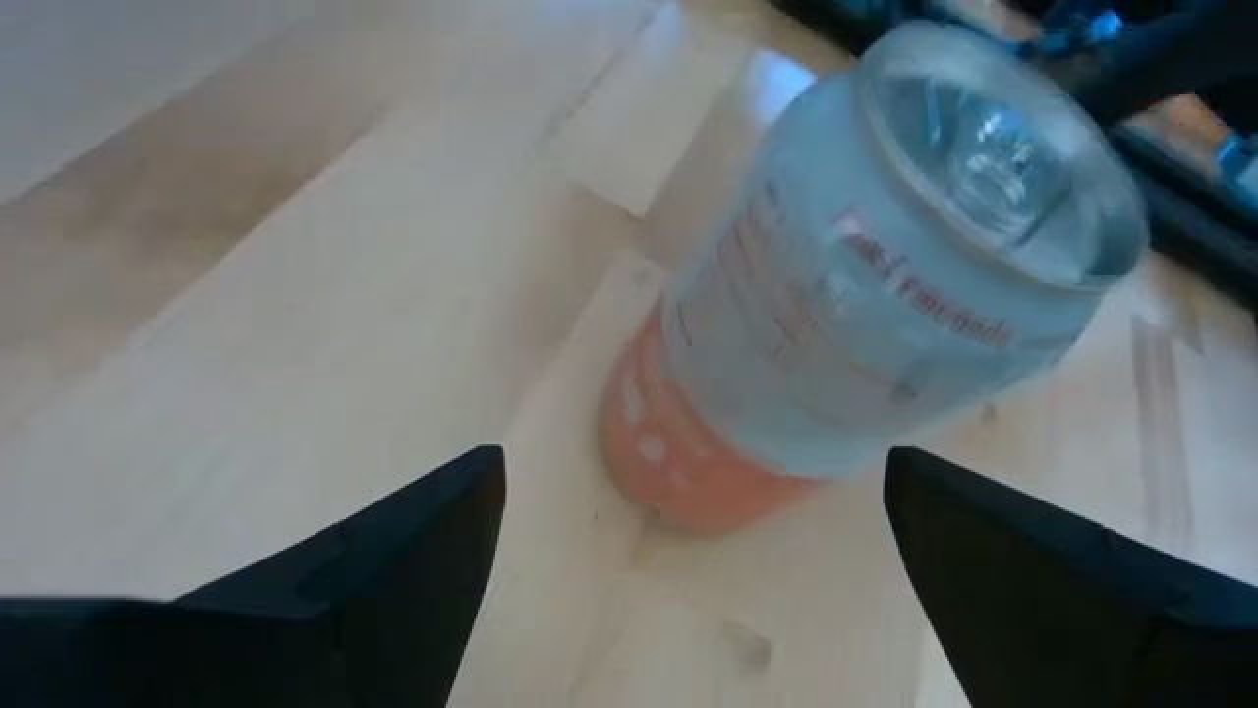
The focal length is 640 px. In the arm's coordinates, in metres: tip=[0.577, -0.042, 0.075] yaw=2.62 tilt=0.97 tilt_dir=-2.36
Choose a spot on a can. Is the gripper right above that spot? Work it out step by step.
Can: at (863, 295)
Where the gripper would land: (575, 573)
Error right in the image: about 0.013 m
Error up in the image: about 0.016 m
Image right, in the arm's axes = (cos(yaw), sin(yaw)) = (cos(2.62), sin(2.62)) = (-0.867, 0.498)
Image up, in the arm's axes = (-sin(yaw), cos(yaw)) = (-0.498, -0.867)
Move = error right * image right + error up * image up = 0.013 * (-0.867, 0.498) + 0.016 * (-0.498, -0.867) = (-0.019, -0.007) m
Target = tip + move = (0.577, -0.042) + (-0.019, -0.007) = (0.558, -0.049) m
Length of the move = sqrt((-0.019)^2 + (-0.007)^2) = 0.02025 m
Lined up (within 0.02 m)? 0.02025 >= 0.02, so no
